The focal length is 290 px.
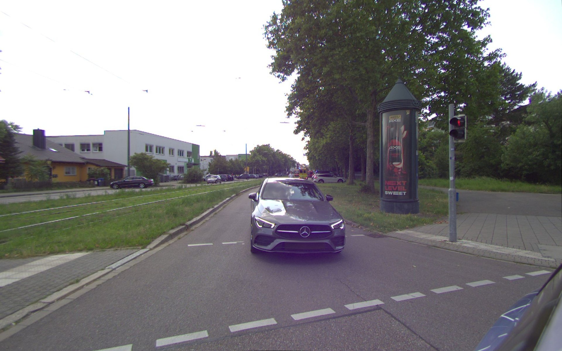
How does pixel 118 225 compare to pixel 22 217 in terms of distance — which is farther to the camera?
pixel 22 217

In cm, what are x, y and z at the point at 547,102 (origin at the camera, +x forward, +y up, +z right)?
(2461, 566, 2286)

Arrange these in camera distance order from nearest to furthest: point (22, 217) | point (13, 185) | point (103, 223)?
point (103, 223) < point (22, 217) < point (13, 185)

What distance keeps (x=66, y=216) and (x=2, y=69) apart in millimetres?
8479

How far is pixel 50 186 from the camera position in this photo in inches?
1190

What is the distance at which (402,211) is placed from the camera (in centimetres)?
1141

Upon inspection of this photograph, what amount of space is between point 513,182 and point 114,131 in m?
57.9

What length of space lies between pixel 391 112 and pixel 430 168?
3230cm

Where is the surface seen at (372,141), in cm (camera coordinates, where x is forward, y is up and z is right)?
(1903, 191, 622)

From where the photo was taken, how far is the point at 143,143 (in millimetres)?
55032

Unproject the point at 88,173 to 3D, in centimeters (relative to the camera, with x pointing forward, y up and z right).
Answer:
(3866, -24, -2506)

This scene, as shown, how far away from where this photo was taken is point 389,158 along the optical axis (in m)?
11.7

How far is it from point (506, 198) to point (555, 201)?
2.11 meters

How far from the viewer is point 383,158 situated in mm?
12134

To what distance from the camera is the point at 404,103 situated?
11247 mm

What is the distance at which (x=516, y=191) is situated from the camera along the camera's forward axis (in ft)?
72.8

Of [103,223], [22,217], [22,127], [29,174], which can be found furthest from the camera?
[22,127]

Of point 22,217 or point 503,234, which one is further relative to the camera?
point 22,217

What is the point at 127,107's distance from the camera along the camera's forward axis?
42.5m

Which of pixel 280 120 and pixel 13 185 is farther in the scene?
pixel 280 120

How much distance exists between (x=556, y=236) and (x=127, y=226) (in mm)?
10932

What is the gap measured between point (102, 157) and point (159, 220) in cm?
5326

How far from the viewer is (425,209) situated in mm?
12743
